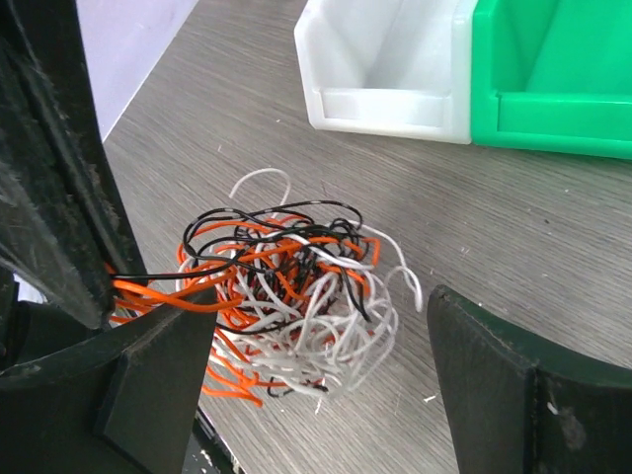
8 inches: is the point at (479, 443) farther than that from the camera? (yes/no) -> no
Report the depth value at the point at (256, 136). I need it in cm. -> Estimated at 39.0 centimeters.
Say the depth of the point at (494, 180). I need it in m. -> 0.253 meters.
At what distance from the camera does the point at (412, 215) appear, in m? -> 0.275 meters.
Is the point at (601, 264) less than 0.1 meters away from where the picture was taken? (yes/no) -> no
